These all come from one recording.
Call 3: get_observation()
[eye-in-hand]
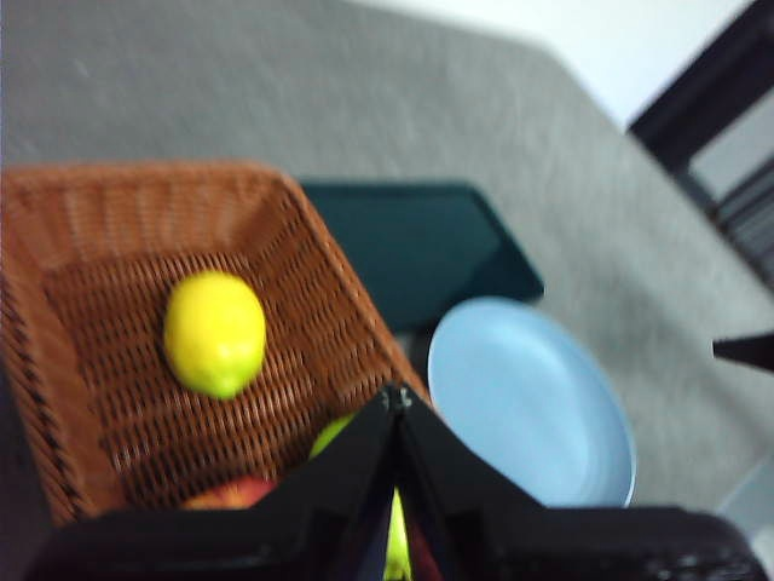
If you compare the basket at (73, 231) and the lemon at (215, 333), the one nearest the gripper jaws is the lemon.
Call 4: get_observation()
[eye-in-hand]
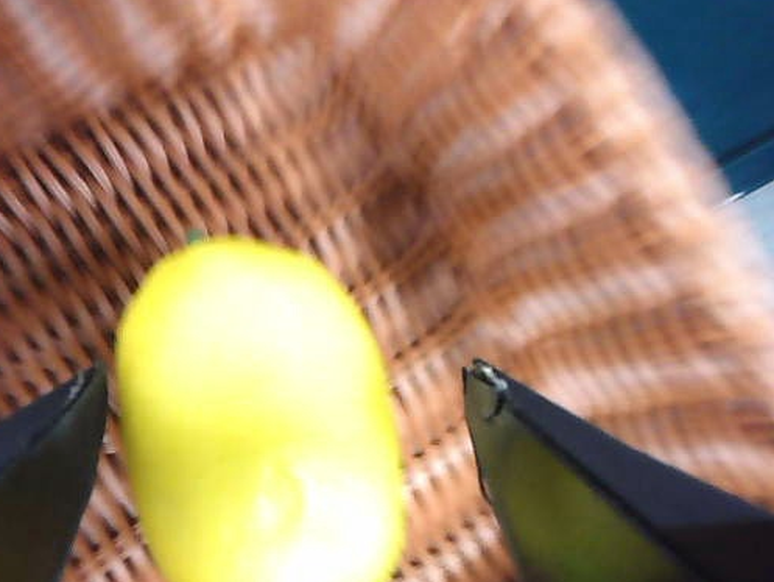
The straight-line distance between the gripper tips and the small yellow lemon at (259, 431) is 13 mm.
